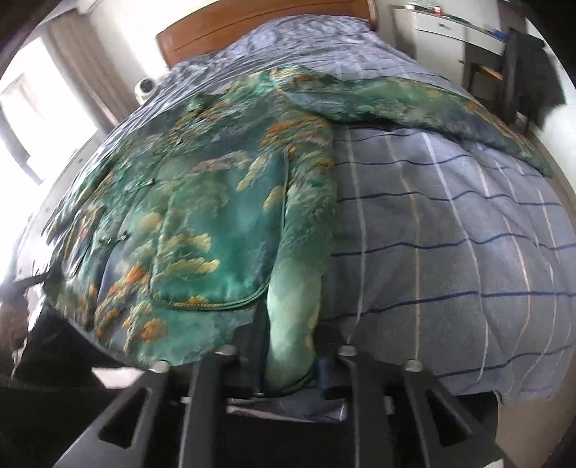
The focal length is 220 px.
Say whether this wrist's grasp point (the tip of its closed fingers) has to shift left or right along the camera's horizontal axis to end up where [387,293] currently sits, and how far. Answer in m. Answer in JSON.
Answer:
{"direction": "right", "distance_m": 0.070}

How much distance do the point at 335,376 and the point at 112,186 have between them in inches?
18.93

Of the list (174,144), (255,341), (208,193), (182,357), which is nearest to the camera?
(255,341)

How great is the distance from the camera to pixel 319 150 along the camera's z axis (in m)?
0.196

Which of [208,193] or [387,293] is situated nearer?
[387,293]

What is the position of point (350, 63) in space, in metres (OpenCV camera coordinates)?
(0.174, -0.488, 0.411)

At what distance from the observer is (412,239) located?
0.502 feet

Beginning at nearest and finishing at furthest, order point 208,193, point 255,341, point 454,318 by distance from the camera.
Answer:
point 255,341 < point 454,318 < point 208,193

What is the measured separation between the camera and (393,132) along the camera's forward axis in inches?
9.19

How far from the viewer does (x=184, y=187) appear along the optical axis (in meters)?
0.224

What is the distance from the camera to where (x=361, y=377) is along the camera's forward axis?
6.4cm

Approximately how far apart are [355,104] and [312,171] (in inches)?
6.37

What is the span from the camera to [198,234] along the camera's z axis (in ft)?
0.591

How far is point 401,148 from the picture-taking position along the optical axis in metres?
0.214

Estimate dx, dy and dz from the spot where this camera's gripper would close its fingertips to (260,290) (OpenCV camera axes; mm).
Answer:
(-17, -10, 13)

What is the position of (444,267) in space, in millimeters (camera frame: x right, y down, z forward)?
(117, 13, 132)

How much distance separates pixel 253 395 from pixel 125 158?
558mm

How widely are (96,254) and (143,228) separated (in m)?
0.109

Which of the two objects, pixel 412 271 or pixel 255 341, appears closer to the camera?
pixel 255 341

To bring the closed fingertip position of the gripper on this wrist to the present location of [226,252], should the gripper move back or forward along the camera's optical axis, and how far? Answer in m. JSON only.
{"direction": "forward", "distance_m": 0.036}

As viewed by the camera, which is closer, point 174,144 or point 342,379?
point 342,379

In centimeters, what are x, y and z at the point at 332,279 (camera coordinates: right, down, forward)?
(3.4, 2.1, 15.6)

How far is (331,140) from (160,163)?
0.857 feet

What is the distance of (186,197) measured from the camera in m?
0.211

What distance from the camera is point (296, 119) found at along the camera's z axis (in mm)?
244

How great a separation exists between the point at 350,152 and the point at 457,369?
0.234m

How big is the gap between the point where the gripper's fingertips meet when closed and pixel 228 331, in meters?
0.045
